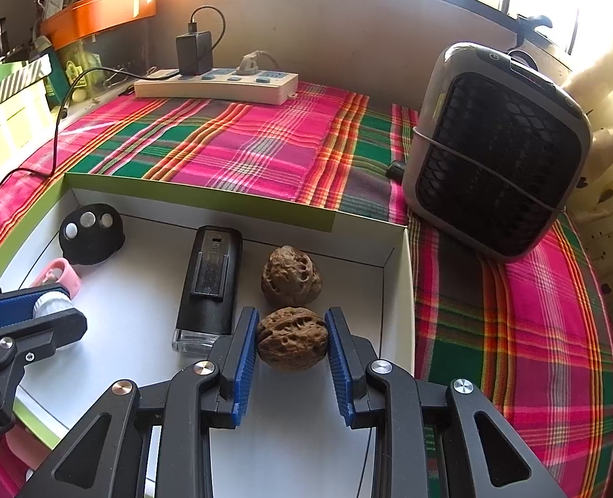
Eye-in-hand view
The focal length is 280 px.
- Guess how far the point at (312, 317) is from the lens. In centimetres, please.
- 11.0 cm.
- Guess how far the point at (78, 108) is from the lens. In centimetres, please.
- 32.5 cm.
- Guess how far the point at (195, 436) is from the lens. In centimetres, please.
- 5.1 cm.
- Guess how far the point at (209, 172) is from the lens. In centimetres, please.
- 20.1 cm.
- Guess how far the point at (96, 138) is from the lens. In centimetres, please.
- 24.0 cm.
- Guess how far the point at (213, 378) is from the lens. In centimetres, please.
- 7.3 cm.
